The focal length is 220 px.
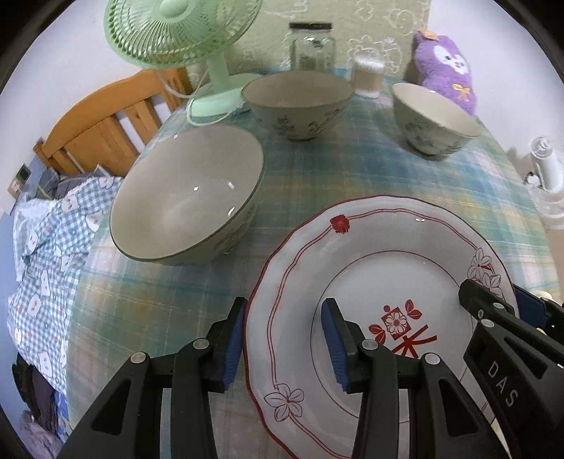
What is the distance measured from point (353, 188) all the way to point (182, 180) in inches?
6.36

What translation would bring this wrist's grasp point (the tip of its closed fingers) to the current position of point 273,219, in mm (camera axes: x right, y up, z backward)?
(-9, 58, -63)

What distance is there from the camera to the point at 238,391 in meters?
0.130

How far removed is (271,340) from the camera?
0.100 metres

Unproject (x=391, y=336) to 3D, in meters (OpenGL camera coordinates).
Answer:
(0.066, -0.056, -0.113)

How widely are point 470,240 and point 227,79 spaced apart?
422 millimetres

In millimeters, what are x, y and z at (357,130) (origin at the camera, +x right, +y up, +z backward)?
(98, 156, -251)

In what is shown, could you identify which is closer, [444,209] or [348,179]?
[444,209]

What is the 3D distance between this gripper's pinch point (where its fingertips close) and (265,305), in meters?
0.025

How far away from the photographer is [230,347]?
0.258 feet

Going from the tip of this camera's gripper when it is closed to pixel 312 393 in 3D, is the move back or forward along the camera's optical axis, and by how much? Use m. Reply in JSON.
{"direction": "back", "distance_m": 0.035}

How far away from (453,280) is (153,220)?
0.775 feet

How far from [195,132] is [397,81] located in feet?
1.520

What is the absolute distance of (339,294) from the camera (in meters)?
0.129

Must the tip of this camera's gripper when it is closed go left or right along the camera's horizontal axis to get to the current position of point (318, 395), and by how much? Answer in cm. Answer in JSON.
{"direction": "right", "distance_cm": 1.9}

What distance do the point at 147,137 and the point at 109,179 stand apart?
236 millimetres

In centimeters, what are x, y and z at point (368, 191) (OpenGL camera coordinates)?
(8.4, 5.4, -20.0)

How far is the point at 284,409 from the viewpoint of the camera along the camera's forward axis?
0.081m

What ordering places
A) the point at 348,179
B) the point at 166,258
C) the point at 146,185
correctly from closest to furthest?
1. the point at 166,258
2. the point at 146,185
3. the point at 348,179

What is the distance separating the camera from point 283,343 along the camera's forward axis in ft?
0.335

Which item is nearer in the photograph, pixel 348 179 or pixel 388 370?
pixel 388 370

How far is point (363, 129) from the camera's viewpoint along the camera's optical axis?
25.2 centimetres

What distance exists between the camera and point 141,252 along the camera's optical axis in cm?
11.2

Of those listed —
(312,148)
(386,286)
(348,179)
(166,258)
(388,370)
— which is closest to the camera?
(388,370)

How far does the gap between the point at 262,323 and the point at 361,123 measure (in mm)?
288

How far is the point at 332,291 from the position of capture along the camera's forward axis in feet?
0.426
